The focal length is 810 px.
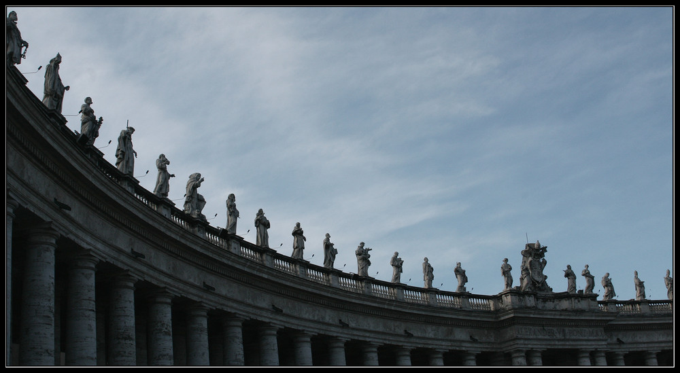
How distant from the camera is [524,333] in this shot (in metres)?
67.8

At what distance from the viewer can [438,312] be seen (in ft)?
208

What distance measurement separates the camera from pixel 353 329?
56.2 meters

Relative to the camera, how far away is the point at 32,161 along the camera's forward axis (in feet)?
98.9

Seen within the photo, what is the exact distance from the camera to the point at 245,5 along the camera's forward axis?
1088 inches

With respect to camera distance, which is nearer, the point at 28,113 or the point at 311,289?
the point at 28,113

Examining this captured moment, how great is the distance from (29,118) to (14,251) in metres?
7.77

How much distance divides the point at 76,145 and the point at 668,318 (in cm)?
6072

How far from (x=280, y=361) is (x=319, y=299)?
6668mm

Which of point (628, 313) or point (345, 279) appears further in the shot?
point (628, 313)

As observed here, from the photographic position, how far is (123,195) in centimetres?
3631

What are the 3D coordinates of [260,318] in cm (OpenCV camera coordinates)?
(-472, 779, 4756)

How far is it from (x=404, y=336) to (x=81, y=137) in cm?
3364

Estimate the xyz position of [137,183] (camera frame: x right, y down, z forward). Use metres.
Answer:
(-9.99, -0.17, 39.66)

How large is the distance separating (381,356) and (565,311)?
58.4 feet

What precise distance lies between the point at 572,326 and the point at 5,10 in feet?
186

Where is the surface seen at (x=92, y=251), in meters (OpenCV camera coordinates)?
(-10.43, 2.72, 33.91)

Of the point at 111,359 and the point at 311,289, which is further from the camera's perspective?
the point at 311,289

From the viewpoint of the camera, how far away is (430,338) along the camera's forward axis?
6297 cm

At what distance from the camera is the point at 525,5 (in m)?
30.4

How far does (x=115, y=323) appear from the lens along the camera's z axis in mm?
35969

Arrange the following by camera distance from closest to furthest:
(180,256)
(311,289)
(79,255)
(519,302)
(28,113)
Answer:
(28,113)
(79,255)
(180,256)
(311,289)
(519,302)

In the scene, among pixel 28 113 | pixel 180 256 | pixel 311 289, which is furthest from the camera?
pixel 311 289
